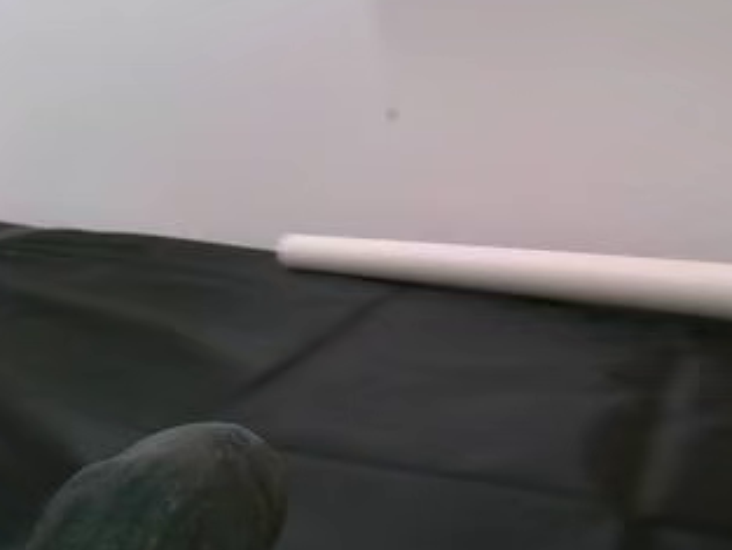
**Question:** So how far away from us is the spot at pixel [244, 373] in this picture?
a) 22.7 in
b) 38.4 in
**Answer:** a) 22.7 in

**Question:** Work out how far the spot at pixel [590, 270] is from the camera's viewpoint.
a) 25.6 in
b) 51.6 in
**Answer:** a) 25.6 in

**Question:** depth from camera for the spot at pixel [398, 495]
a) 16.3 in
b) 9.1 in
**Answer:** a) 16.3 in

**Question:** Of the two, the spot at pixel [188, 513] and the spot at pixel [702, 544], which one is farther back?
a) the spot at pixel [188, 513]
b) the spot at pixel [702, 544]
**Answer:** b) the spot at pixel [702, 544]

**Question:** What is the depth value of the spot at pixel [513, 548]?
a) 6.6 in
b) 3.0 in
c) 1.4 in
d) 14.6 in
**Answer:** d) 14.6 in

**Question:** What's the depth to the spot at pixel [54, 106]?
a) 33.9 in
b) 23.7 in
c) 69.3 in
d) 48.5 in
**Answer:** a) 33.9 in

